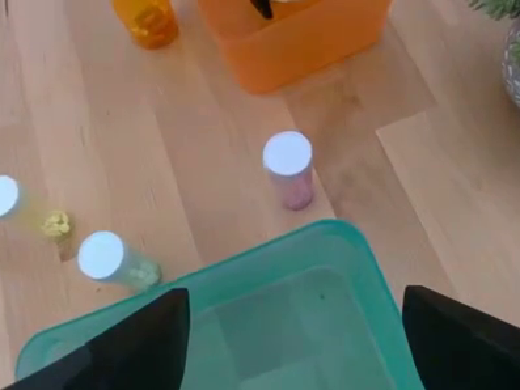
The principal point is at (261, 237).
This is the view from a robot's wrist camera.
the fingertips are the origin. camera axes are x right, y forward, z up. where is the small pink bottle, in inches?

[0.2, 4.7, 2.5]

